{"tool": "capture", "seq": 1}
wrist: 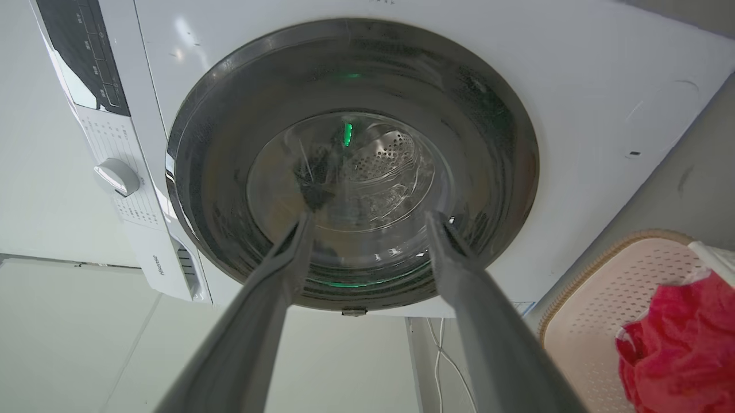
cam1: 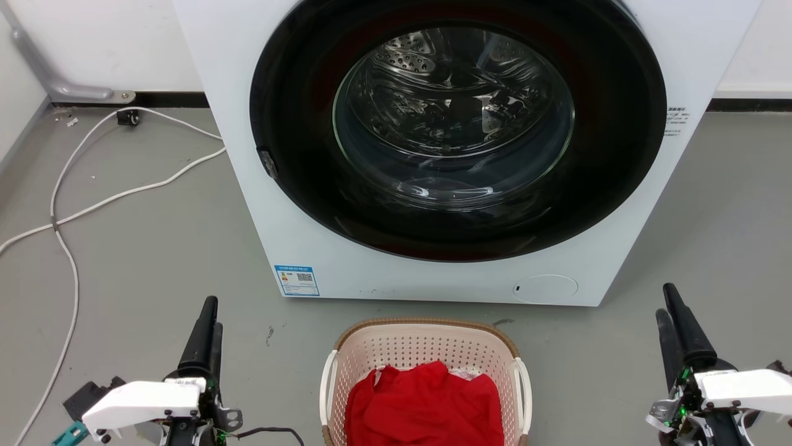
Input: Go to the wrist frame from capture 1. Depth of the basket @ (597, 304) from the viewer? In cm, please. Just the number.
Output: 44.3
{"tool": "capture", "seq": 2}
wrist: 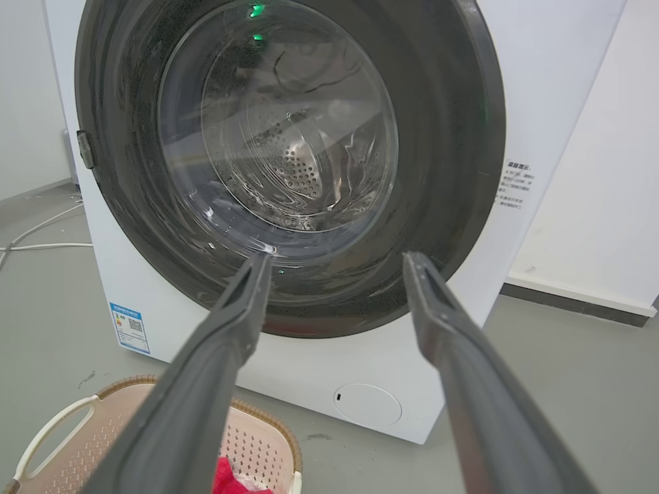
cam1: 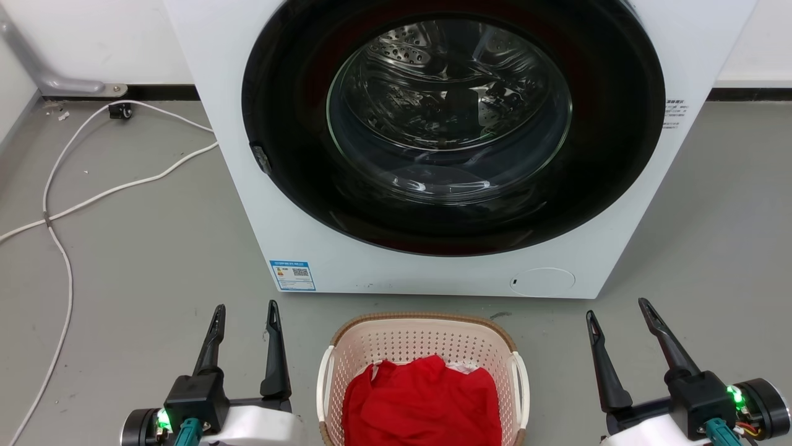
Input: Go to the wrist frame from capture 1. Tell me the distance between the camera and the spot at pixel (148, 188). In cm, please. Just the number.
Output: 40.9
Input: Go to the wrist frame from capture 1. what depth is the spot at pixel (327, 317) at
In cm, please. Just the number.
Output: 136.8
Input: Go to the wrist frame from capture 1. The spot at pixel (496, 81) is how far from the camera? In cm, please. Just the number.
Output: 28.5
